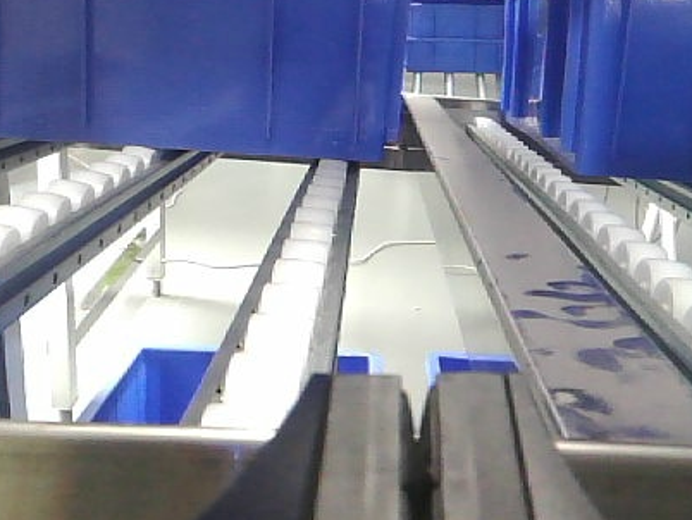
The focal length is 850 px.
[request] When you look at this photo, can you tell me which of the two, point (546, 505) or point (682, 398), is positioned farther away from the camera that took it?
[reply] It would be point (682, 398).
[request] Tell me the distance from the camera to point (691, 18).
[reply] 59.0 cm.
[request] How far into the scene is point (305, 283), counting from the camera?
[reply] The camera is 38.9 cm from point (305, 283).
